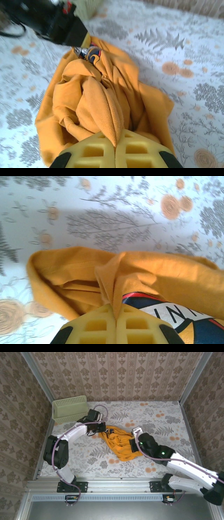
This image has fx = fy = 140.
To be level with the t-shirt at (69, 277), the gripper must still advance 6.3 centimetres.
